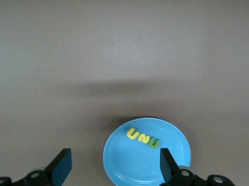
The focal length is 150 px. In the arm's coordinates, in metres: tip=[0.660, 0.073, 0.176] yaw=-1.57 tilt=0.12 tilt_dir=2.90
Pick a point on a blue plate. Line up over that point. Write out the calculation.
Blue plate: at (128, 167)
Going straight down, the gripper lands at: (123, 105)
Offset right in the picture ≈ 0.010 m
Offset up in the picture ≈ -0.151 m
Picture right, in the arm's axes = (cos(yaw), sin(yaw)) = (cos(-1.57), sin(-1.57)) = (0.001, -1.000)
Picture up, in the arm's axes = (-sin(yaw), cos(yaw)) = (1.000, 0.001)
Move = offset right * picture right + offset up * picture up = 0.010 * (0.001, -1.000) + (-0.151) * (1.000, 0.001) = (-0.151, -0.010) m
Target = tip + move = (0.660, 0.073) + (-0.151, -0.010) = (0.509, 0.063) m
Length of the move = sqrt((-0.151)^2 + (-0.010)^2) = 0.151 m
Already lined up (within 0.02 m)? 0.151 >= 0.02, so no
